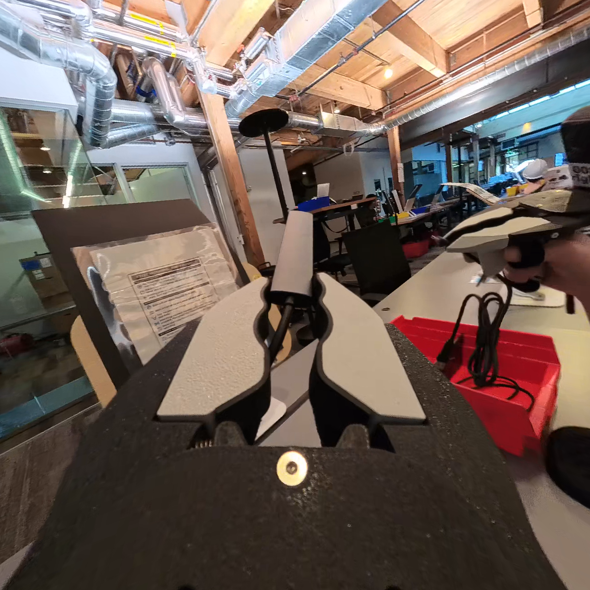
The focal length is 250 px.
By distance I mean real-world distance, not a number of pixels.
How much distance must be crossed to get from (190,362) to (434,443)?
69 millimetres

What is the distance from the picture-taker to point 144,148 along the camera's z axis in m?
3.452

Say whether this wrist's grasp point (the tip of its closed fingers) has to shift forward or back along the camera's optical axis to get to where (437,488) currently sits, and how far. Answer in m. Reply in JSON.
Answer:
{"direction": "back", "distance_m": 0.097}

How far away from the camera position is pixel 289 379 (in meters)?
0.668

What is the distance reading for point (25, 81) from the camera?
71.55 inches

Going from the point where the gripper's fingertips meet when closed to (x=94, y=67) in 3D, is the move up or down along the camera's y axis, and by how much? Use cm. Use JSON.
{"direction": "up", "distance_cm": 178.2}

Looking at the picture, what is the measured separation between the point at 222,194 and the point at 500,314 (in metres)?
5.145

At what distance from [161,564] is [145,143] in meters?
4.554

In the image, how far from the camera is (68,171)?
10.245 ft

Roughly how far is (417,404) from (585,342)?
2.524ft

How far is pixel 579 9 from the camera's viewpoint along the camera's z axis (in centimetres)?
349.2

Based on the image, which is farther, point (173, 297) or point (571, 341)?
point (571, 341)

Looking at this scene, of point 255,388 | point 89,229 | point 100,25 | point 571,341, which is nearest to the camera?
point 255,388

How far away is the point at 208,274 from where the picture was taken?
487mm

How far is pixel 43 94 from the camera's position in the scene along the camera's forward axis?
1880 millimetres

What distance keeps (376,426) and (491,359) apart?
1.531 ft

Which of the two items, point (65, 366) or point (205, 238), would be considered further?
point (65, 366)

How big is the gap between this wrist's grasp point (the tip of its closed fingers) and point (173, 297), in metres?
0.365

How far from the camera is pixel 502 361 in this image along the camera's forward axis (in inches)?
19.67

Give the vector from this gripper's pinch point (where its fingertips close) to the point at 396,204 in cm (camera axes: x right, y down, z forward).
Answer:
(139.2, -123.5, 324.5)

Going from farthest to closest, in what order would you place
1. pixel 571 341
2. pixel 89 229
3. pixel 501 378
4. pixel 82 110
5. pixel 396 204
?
pixel 396 204 > pixel 82 110 > pixel 571 341 > pixel 501 378 > pixel 89 229

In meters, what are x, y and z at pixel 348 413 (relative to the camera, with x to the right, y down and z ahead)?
(0.014, 0.032, 0.066)

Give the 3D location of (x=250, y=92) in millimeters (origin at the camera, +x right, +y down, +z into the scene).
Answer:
(-508, -2333, 2850)

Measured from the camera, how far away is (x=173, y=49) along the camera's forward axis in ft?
7.335

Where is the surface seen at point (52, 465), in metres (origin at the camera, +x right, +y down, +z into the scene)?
(-1.582, 1.110, 1.616)

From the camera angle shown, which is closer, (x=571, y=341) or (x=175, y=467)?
(x=175, y=467)

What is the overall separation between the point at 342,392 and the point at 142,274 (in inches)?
17.65
